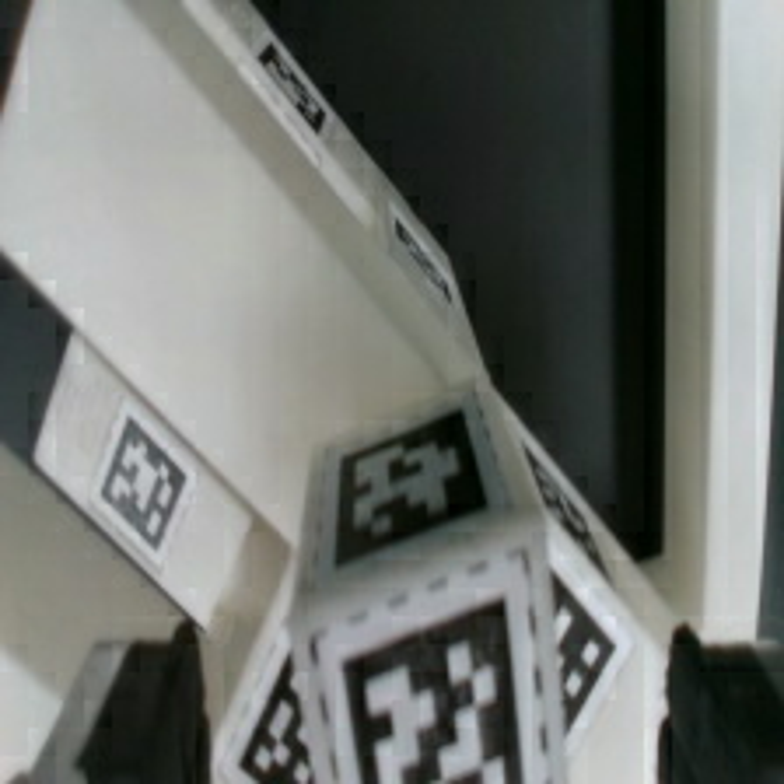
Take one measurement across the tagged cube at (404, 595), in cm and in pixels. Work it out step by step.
True size ≈ 3.0 cm
Edges: (297, 604), (548, 583)
Size in pixels = √((548 - 297)² + (604 - 583)²) = 252 px
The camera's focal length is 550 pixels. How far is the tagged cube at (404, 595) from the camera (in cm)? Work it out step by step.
Depth = focal length × true size / size in pixels = 550 × 3.0 / 252 = 6.5 cm
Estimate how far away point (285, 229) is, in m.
0.09
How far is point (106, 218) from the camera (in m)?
0.09
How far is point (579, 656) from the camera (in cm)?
10.9
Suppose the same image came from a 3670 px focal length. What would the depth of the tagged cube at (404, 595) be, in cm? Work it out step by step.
Depth = focal length × true size / size in pixels = 3670 × 3.0 / 252 = 43.7 cm
